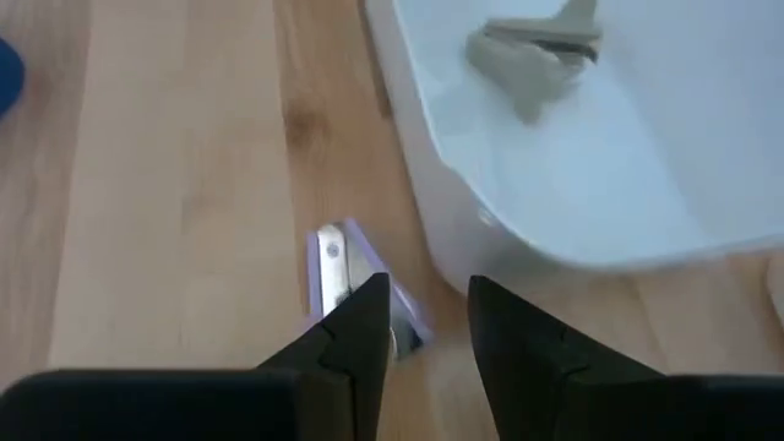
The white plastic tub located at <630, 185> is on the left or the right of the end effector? right
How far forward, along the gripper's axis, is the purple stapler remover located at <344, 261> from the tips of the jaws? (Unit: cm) 3.4
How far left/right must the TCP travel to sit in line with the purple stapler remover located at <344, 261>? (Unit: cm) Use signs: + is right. -2.8
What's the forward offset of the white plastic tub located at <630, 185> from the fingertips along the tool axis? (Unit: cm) 7.4
